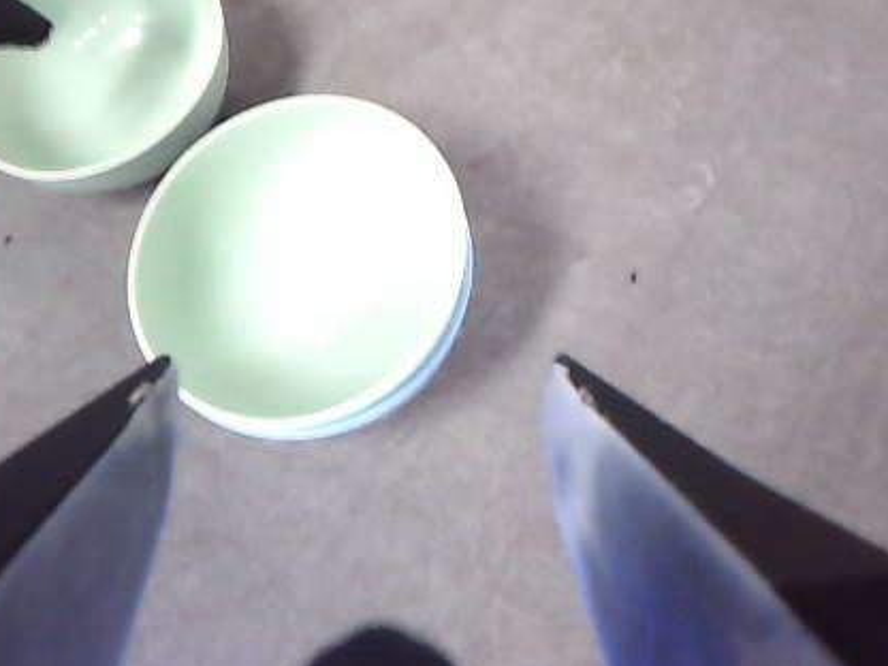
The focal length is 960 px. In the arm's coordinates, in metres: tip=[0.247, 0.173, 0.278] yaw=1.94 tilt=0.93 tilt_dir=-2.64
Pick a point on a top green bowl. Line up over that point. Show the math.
Top green bowl: at (94, 112)
Where the gripper would land: (478, 638)
Error right in the image ≈ -0.185 m
Error up in the image ≈ 0.251 m
Image right, in the arm's axes = (cos(yaw), sin(yaw)) = (cos(1.94), sin(1.94)) = (-0.361, 0.933)
Image up, in the arm's axes = (-sin(yaw), cos(yaw)) = (-0.933, -0.361)
Move = error right · image right + error up · image up = -0.185 · (-0.361, 0.933) + 0.251 · (-0.933, -0.361) = (-0.167, -0.263) m
Target = tip + move = (0.247, 0.173) + (-0.167, -0.263) = (0.080, -0.090) m
Distance to move = √((-0.167)² + (-0.263)²) = 0.312 m
Already lined up (within 0.02 m)? 0.312 ≥ 0.02, so no
